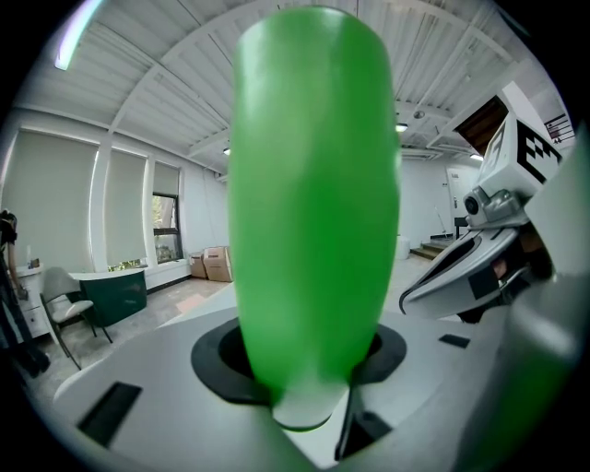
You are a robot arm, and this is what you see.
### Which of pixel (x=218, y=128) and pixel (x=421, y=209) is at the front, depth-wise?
Pixel (x=218, y=128).

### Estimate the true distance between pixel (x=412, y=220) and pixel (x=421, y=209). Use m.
About 0.42 m.

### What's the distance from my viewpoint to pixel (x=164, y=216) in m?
About 2.30 m.

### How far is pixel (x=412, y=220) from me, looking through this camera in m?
About 2.90 m.

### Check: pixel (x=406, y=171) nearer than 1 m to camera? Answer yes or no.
No.

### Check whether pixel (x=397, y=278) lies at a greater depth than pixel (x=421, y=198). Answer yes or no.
No.

